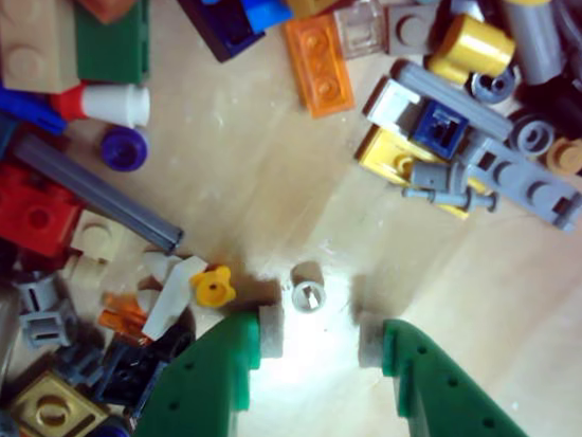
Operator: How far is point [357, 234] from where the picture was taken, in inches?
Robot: 3.6 inches
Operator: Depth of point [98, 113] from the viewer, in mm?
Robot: 77 millimetres
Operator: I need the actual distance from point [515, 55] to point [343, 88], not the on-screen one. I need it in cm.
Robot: 3.5 centimetres
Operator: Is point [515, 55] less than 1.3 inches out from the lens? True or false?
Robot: false
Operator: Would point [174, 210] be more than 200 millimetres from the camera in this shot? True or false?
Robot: false
